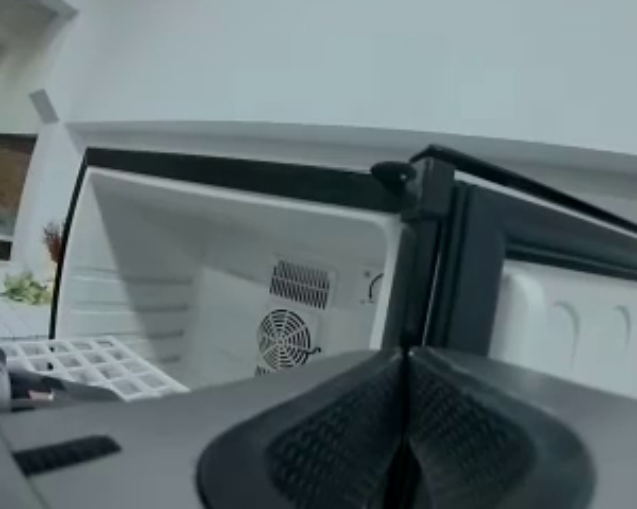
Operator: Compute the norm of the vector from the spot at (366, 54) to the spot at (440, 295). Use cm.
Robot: approx 86.2 centimeters
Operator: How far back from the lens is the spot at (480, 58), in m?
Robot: 0.608 meters.
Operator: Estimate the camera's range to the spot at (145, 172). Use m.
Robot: The camera is 0.280 meters from the spot at (145, 172).
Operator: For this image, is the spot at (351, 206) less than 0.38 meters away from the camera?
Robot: Yes
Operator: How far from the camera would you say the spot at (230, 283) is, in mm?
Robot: It's 491 millimeters away.
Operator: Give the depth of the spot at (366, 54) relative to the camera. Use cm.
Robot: I'd estimate 75.9 centimeters.
